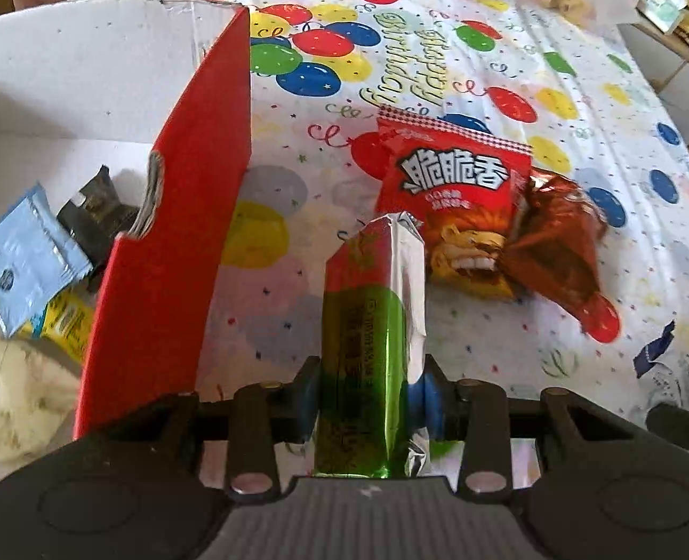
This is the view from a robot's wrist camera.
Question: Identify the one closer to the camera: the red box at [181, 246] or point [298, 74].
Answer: the red box at [181, 246]

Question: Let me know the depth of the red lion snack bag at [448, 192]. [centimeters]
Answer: 20.2 centimeters

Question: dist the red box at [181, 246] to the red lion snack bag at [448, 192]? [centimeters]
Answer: 13.6 centimeters

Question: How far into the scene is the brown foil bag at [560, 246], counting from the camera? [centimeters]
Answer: 19.0 centimeters

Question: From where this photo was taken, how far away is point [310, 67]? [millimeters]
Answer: 271 millimeters

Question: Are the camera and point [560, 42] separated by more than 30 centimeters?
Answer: yep

